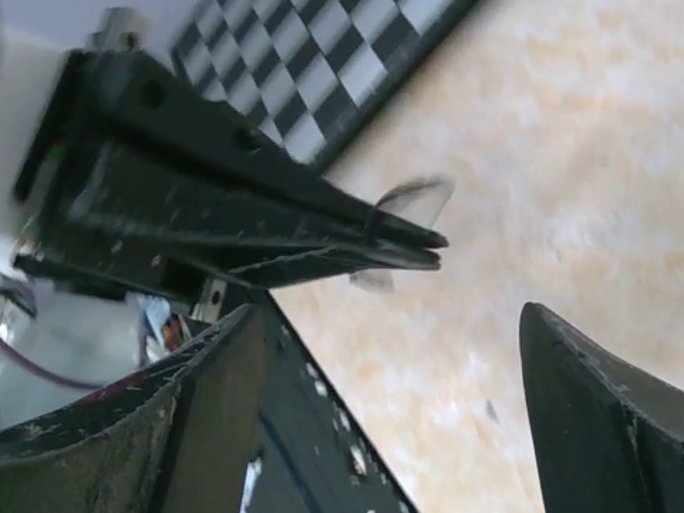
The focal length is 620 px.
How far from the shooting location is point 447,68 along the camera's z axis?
43.1 centimetres

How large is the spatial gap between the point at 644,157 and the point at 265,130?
32.2 centimetres

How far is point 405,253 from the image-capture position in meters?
0.218

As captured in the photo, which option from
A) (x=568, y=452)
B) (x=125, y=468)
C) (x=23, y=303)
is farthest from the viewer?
(x=23, y=303)

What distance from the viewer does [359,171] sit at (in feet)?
1.555

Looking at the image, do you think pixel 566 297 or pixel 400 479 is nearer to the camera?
pixel 566 297

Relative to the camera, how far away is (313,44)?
51.3 cm

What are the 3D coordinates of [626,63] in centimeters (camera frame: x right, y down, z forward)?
(16.4, -11.2, 33.4)

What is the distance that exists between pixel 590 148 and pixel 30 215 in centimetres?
28.4

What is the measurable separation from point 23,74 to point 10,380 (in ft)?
2.535

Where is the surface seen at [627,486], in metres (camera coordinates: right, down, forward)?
(0.037, 0.030, 0.076)

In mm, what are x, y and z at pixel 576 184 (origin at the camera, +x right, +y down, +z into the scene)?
(136, -42, 342)

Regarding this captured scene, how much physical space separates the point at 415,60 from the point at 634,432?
39.0 centimetres

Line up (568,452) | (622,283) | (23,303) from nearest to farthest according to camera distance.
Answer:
(568,452) → (622,283) → (23,303)

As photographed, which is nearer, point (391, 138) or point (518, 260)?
point (518, 260)

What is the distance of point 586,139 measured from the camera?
343 millimetres

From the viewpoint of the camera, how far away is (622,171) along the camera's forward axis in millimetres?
324

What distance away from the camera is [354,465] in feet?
1.361

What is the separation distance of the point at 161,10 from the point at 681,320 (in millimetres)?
656

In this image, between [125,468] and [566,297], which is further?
[566,297]

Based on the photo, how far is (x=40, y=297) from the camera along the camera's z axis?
2.772ft

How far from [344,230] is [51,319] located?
2.300 feet

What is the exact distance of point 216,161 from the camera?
7.70 inches
